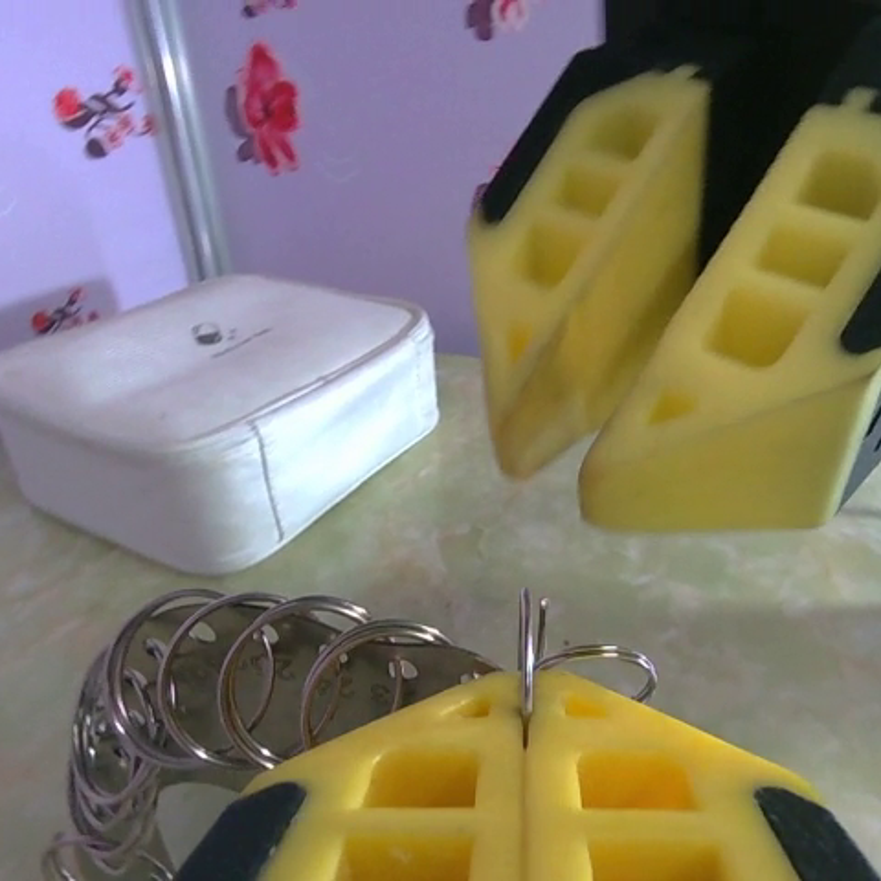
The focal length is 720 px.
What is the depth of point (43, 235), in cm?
63.1
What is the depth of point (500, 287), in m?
0.108
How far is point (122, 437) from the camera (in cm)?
39.6
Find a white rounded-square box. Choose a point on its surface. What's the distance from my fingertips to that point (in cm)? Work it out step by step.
Where the fingertips would meet: at (525, 665), depth ≈ 9.5 cm
White rounded-square box: at (206, 395), depth ≈ 43.5 cm
Forward = object depth - fingertip depth = 43.5 - 9.5 = 34.0 cm
Right of the fingertips ≈ -18.9 cm
Down from the fingertips ≈ -5.7 cm
Total distance = sqrt(forward^2 + right^2 + down^2) = sqrt(34.0^2 + (-18.9)^2 + (-5.7)^2) = 39.3 cm
